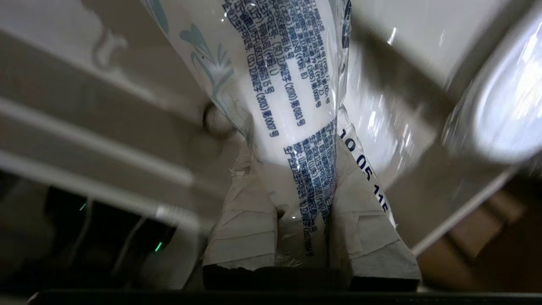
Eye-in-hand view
1. depth check: the spot at pixel 193,104 beyond the spot at pixel 131,157?
yes
2. is the spot at pixel 432,170 closer than 130 cm to the camera
yes
3. Estimate the camera's range to the spot at pixel 41,65. Report lengths in cm.
around 37.8 cm
4. Estimate depth: the spot at pixel 404,144. Report lengths in cm.
around 50.9 cm
